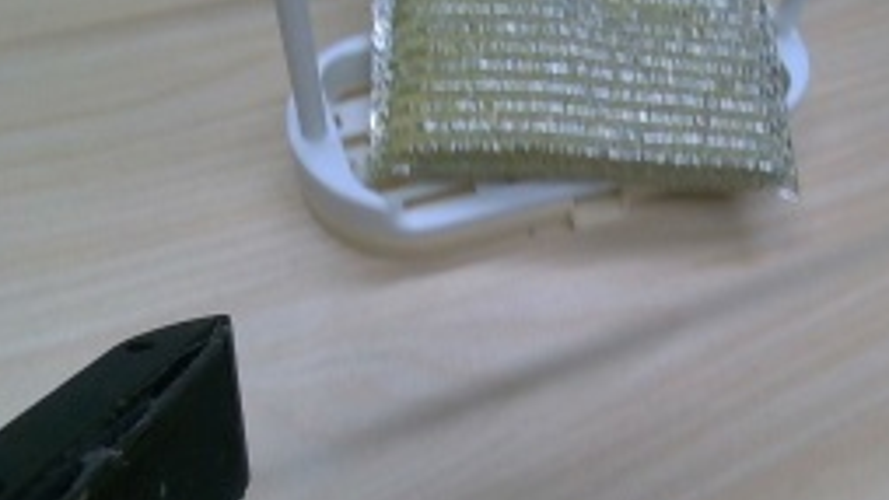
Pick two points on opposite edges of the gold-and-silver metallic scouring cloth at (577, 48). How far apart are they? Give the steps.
True size ~ 12.1 cm
Edge pixels: (375, 44), (774, 53)
Size in the image = sqrt((774 - 375)**2 + (53 - 44)**2) = 399 px
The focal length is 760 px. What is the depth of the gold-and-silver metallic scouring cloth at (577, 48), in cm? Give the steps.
Depth = focal length * true size / size in the image = 760 * 12.1 / 399 = 23.0 cm
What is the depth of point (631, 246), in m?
0.24
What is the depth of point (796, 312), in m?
0.23
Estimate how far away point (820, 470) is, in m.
0.21
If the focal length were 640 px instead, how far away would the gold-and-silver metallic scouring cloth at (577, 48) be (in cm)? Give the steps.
Depth = focal length * true size / size in the image = 640 * 12.1 / 399 = 19.4 cm
